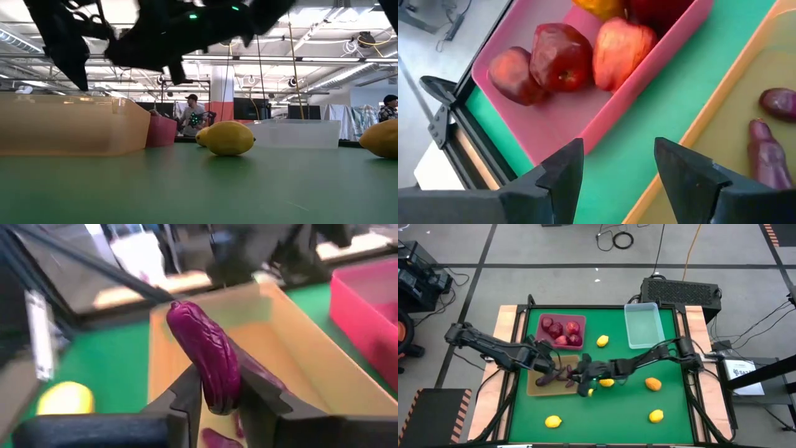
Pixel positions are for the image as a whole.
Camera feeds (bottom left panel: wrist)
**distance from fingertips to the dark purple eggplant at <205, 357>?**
Estimated at 2.6 centimeters.

